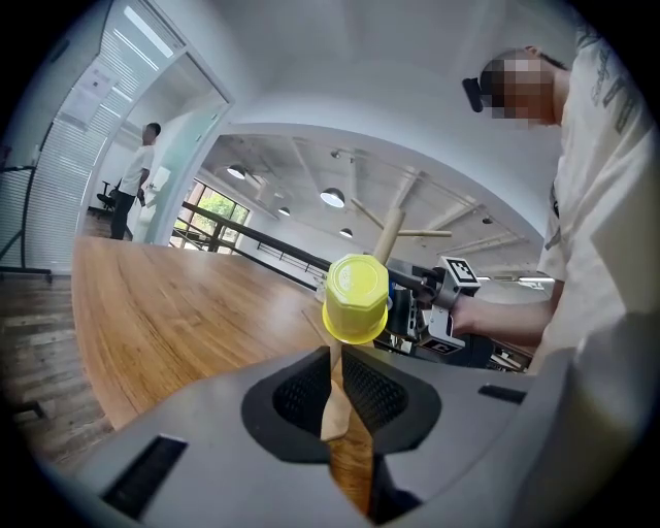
> Depth comparison between the mug tree located at <390, 229> and pixel <230, 263>: which is farther?
Pixel <230, 263>.
> the depth at pixel <256, 223>?
7.27 m.
> Is pixel <304, 211> less than 3 m away from where the picture was taken?
No.
> Which is further off, pixel <342, 176> or pixel <439, 201>?
Pixel <342, 176>.
